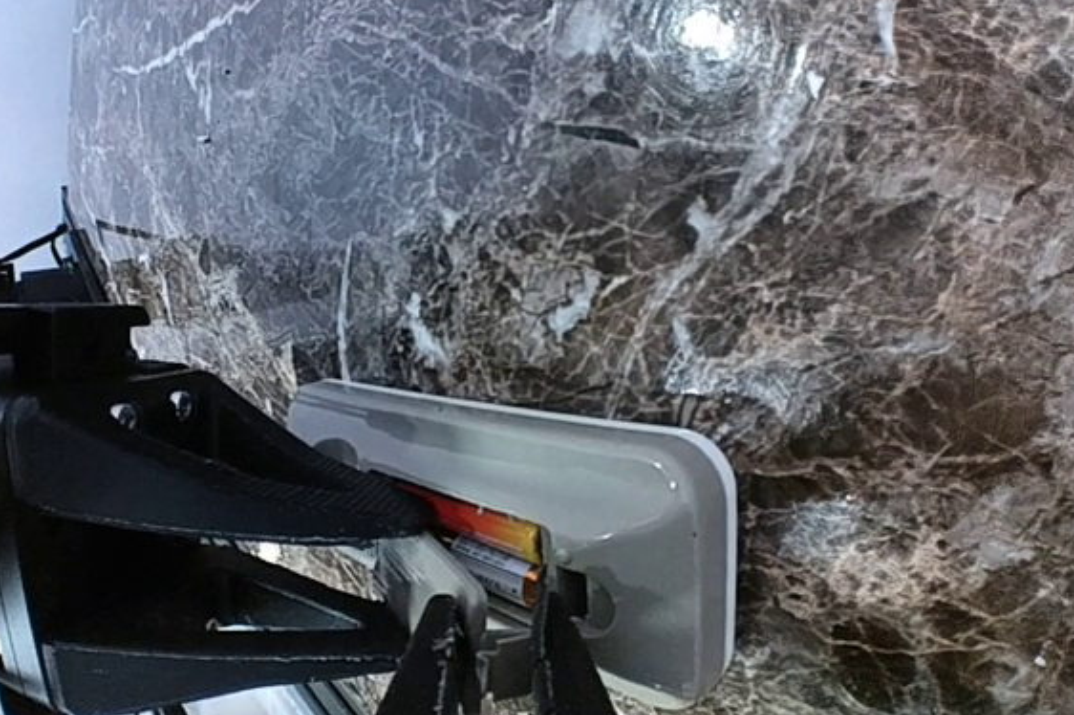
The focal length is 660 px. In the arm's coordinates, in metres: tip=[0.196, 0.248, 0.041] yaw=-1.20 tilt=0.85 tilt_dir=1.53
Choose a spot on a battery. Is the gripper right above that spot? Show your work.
Battery: pixel (503, 574)
Spot straight below the gripper: (566, 578)
Error right in the picture ≈ -0.011 m
Error up in the picture ≈ -0.002 m
Picture right, in the arm's axes = (cos(yaw), sin(yaw)) = (cos(-1.20), sin(-1.20)) = (0.362, -0.932)
Picture up, in the arm's axes = (-sin(yaw), cos(yaw)) = (0.932, 0.362)
Move = error right * picture right + error up * picture up = -0.011 * (0.362, -0.932) + (-0.002) * (0.932, 0.362) = (-0.006, 0.010) m
Target = tip + move = (0.196, 0.248) + (-0.006, 0.010) = (0.190, 0.258) m
Distance to move = sqrt((-0.006)^2 + 0.010^2) = 0.012 m
Lined up (within 0.02 m)? 0.012 < 0.02, so yes
